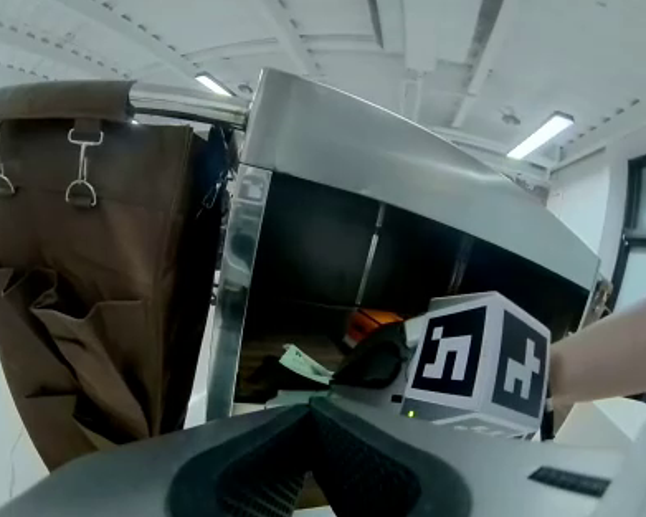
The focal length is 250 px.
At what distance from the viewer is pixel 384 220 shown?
2.357 ft

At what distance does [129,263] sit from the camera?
171 mm

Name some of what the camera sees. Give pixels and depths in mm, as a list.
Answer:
- brown cloth bag (88, 278): 167 mm

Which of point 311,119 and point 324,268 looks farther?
point 324,268

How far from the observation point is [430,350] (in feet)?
0.48

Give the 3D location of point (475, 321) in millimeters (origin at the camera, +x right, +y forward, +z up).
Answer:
(86, 127, -34)

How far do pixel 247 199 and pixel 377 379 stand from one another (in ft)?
0.62

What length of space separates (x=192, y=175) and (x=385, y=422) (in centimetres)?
21.5

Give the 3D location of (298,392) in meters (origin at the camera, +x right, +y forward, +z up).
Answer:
(-0.028, 0.270, -0.160)

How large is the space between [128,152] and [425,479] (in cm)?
25.1

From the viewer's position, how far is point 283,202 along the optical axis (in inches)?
24.34

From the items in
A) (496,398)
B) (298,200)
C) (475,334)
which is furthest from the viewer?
(298,200)

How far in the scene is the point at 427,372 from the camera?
0.14 meters

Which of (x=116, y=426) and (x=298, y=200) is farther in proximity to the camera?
(x=298, y=200)

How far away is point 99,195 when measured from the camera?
6.14 inches

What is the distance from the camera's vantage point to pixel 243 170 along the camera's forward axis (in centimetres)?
17.3

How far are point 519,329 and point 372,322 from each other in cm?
27.5

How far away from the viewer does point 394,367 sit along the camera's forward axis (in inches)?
7.90
